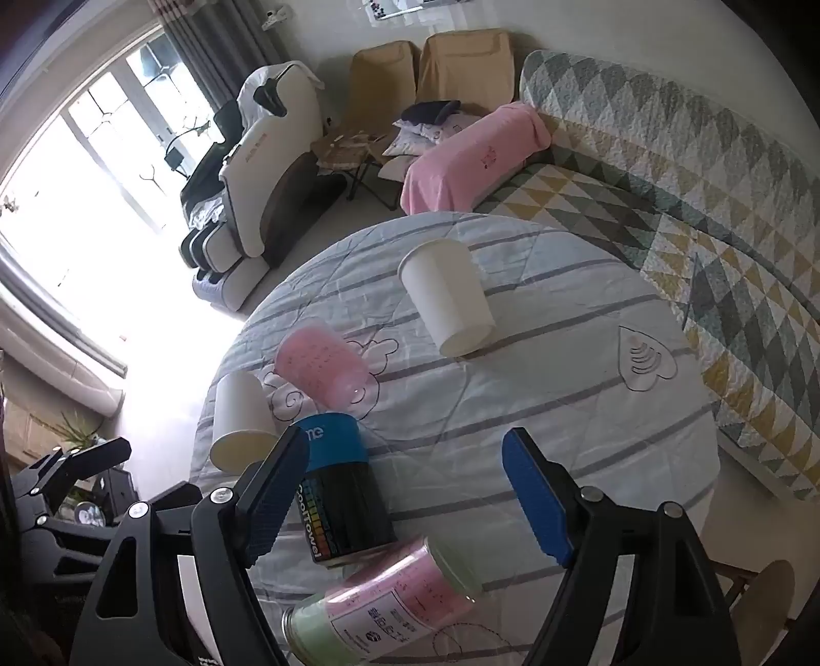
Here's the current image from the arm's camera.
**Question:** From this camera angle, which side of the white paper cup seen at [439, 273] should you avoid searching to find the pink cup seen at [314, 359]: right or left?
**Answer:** right

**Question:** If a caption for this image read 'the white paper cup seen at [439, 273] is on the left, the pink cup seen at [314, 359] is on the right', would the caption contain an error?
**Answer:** yes

